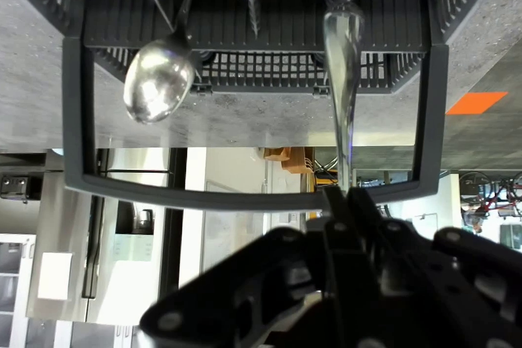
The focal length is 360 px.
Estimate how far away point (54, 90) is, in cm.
65.5
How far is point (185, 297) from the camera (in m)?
0.092
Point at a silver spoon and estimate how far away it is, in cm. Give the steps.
Position in the image: (158, 80)
Edges: (140, 50), (195, 68)
Size in the image = √((195 − 140)² + (68 − 50)²) = 58 px
Real size ≈ 3.3 cm
Depth = focal length × real size ÷ size in the image = 360 × 3.3 ÷ 58 = 20.5 cm
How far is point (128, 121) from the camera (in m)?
0.866
